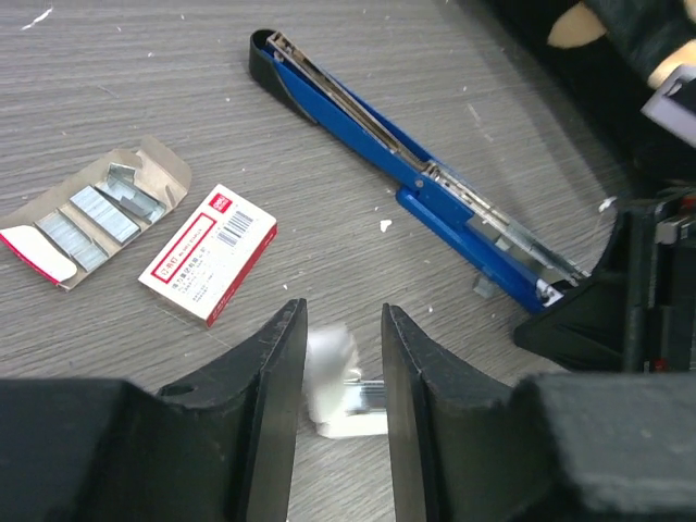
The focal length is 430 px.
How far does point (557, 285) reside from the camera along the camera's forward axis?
0.287 metres

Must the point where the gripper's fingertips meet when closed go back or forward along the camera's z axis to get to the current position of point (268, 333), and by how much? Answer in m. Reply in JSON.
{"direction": "back", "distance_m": 0.037}

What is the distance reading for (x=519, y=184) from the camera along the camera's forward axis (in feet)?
1.152

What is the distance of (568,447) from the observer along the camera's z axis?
33mm

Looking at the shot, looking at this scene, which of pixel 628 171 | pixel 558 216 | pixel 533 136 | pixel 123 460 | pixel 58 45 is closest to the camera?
pixel 123 460

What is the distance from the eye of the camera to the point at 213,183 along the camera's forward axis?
0.824 ft

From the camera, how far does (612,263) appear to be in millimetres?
209

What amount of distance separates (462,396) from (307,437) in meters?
0.167

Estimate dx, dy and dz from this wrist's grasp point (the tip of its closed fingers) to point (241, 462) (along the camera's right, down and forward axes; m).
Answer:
(-0.015, 0.015, -0.082)

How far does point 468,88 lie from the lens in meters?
0.373

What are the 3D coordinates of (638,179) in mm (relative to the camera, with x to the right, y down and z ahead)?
(289, -82, 419)

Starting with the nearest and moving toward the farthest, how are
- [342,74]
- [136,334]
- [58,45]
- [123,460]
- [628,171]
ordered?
[123,460] < [136,334] < [58,45] < [342,74] < [628,171]

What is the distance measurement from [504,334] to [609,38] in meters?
0.262

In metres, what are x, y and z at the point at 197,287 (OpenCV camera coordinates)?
(-0.074, 0.012, 0.209)

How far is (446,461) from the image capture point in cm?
5.9

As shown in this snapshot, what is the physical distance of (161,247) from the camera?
0.741 feet

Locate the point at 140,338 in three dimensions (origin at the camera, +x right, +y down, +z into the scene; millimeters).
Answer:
(-101, 37, 207)

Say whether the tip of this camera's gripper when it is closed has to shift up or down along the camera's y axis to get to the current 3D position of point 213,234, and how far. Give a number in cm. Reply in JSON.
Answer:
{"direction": "up", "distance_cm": 3.2}

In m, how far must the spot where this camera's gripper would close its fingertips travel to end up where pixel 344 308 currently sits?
0.103

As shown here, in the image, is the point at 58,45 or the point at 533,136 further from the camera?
the point at 533,136

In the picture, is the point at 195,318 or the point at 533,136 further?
the point at 533,136

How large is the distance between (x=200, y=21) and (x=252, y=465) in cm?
30.9

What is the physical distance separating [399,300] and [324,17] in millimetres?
236

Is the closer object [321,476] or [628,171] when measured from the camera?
[321,476]

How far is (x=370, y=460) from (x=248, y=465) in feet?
0.559

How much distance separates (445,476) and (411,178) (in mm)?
236

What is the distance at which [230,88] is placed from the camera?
28.0 centimetres
